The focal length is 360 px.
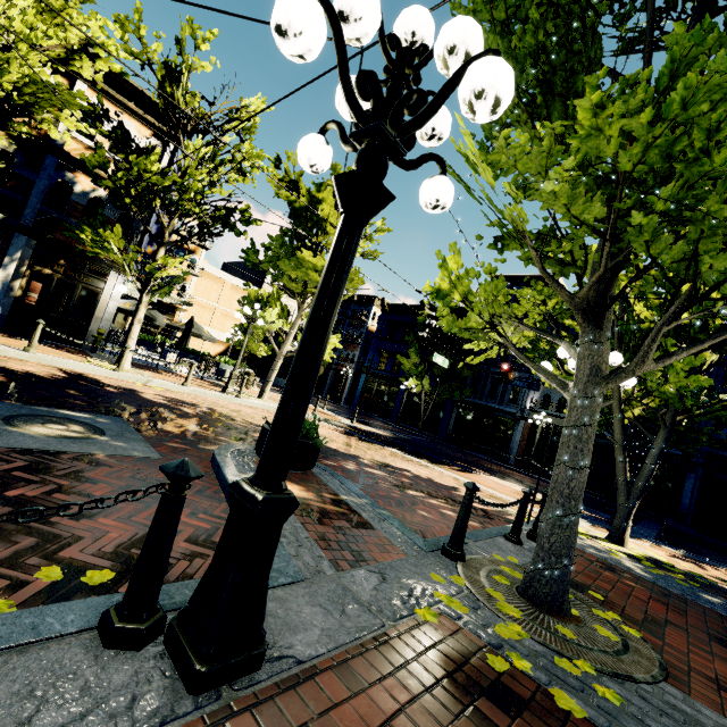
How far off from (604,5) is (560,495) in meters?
4.47

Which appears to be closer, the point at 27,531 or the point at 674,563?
the point at 27,531

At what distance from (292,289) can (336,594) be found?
44.2ft

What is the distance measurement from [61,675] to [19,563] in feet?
3.76

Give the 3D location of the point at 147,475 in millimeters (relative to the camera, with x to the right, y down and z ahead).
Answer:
(-2498, 1291, 4195)

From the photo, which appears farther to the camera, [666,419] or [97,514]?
[666,419]

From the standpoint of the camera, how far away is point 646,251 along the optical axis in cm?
283

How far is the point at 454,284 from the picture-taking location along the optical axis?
16.4 feet

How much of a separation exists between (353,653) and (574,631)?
2336 mm

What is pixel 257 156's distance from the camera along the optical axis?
11469 millimetres

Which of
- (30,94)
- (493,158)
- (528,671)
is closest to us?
(528,671)

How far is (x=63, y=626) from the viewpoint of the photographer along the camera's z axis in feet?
5.65

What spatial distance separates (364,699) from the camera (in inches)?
74.1

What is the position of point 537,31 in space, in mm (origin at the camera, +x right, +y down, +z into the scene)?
(1611, -3071, 3359)

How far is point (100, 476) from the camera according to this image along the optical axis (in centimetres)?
379

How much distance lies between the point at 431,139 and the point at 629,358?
7.37 metres

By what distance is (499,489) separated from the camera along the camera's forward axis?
1191 cm

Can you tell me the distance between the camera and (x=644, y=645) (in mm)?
3422

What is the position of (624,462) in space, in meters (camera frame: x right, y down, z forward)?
(5.85, 2.23, 8.16)

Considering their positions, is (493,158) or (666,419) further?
(666,419)

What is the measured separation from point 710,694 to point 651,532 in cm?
1278

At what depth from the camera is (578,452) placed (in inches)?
146

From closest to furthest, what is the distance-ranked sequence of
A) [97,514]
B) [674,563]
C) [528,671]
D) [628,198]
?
[528,671] < [628,198] < [97,514] < [674,563]
